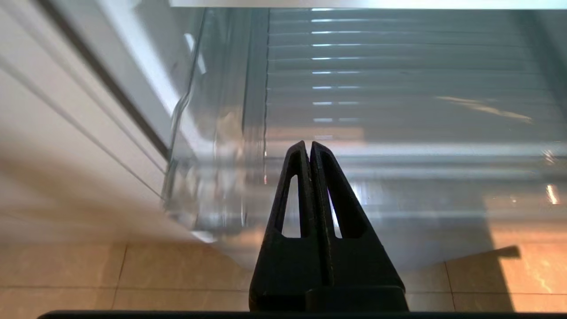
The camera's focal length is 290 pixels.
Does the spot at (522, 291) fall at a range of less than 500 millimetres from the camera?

No

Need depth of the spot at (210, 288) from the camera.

Around 1030 millimetres

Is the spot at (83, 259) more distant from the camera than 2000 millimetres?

No

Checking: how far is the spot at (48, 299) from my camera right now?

Around 1028 millimetres

